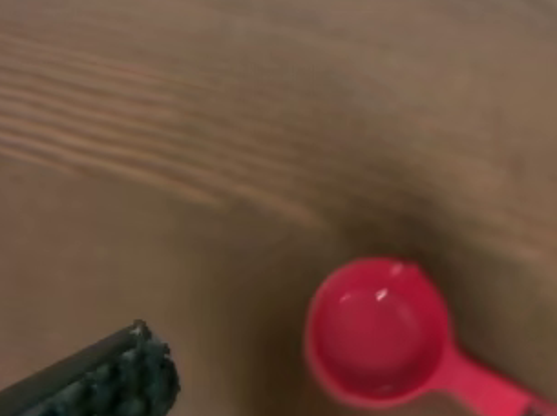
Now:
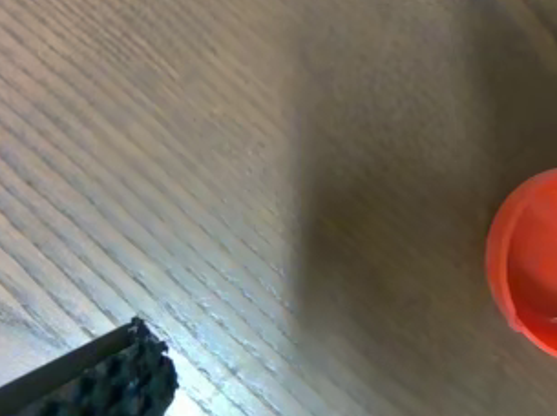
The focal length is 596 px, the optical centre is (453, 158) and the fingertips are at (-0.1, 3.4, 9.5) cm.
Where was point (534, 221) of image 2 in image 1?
[333, 327]
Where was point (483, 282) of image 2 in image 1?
[317, 390]
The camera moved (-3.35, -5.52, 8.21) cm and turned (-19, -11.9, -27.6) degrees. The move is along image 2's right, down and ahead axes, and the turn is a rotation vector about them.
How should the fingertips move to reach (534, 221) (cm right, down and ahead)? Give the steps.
Same point in image 1: (333, 327)
Lens distortion: small
With the camera's turn undone = (333, 327) rotated by (19, 11.9, 27.6) degrees = (441, 88)
Shift in y = 88 − 221 = -133 px
Pixels from centre = 88 − 158 = -70 px
Depth = (focal length × move down − pixels from centre × move ahead) ÷ shift = (596 × (-5.52) − (-70) × 8.21) ÷ (-133) = (-3289.92 − (-574.7)) ÷ (-133) = -2715.22 ÷ (-133) = 20.4 cm
Right of the camera = (x − centre x) × depth ÷ focal length = (534 − 453) × 20.4 ÷ 596 = 2.8 cm
Down from the camera = (y − centre y) × depth ÷ focal length = (221 − 158) × 20.4 ÷ 596 = 2.2 cm
From the fingertips = (right, down, depth) − fingertips = (2.8, 2.2, 20.4) − (-0.1, 3.4, 9.5) = (2.9, -1.2, 10.9) cm
Would closing now pinch that exact spot? no
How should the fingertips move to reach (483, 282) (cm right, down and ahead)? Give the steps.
Same point in image 1: (317, 390)
Lens distortion: small
With the camera's turn undone = (317, 390) rotated by (19, 11.9, 27.6) degrees = (405, 132)
Shift in y = 132 − 282 = -150 px
Pixels from centre = 132 − 158 = -26 px
Depth = (focal length × move down − pixels from centre × move ahead) ÷ shift = (596 × (-5.52) − (-26) × 8.21) ÷ (-150) = (-3289.92 − (-213.46)) ÷ (-150) = -3076.46 ÷ (-150) = 20.5 cm
Right of the camera = (x − centre x) × depth ÷ focal length = (483 − 453) × 20.5 ÷ 596 = 1.0 cm
Down from the camera = (y − centre y) × depth ÷ focal length = (282 − 158) × 20.5 ÷ 596 = 4.3 cm
From the fingertips = (right, down, depth) − fingertips = (1.0, 4.3, 20.5) − (-0.1, 3.4, 9.5) = (1.1, 0.9, 11.0) cm
Would closing now pinch that exact spot? no
